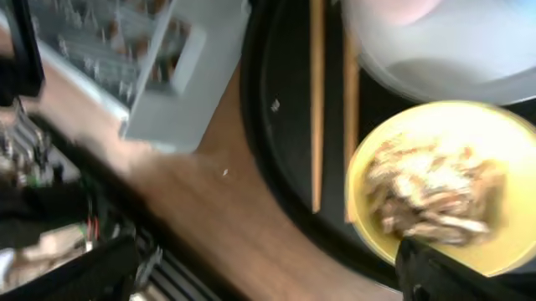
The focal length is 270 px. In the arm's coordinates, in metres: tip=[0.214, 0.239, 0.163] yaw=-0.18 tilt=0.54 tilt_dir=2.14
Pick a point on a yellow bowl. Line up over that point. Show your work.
Yellow bowl: at (361, 208)
Where the gripper would land: (336, 180)
Offset right in the picture ≈ 0.025 m
Offset up in the picture ≈ -0.012 m
Picture right, in the arm's axes = (cos(yaw), sin(yaw)) = (cos(-0.18), sin(-0.18)) = (0.984, -0.179)
Picture up, in the arm's axes = (-sin(yaw), cos(yaw)) = (0.179, 0.984)
Move = offset right × picture right + offset up × picture up = 0.025 × (0.984, -0.179) + (-0.012) × (0.179, 0.984) = (0.022, -0.016) m
Goal = tip + move = (0.214, 0.239) + (0.022, -0.016) = (0.236, 0.223) m
Length of the move = √(0.022² + (-0.016)²) = 0.027 m
Lined up already (within 0.02 m)? 0.027 ≥ 0.02, so no
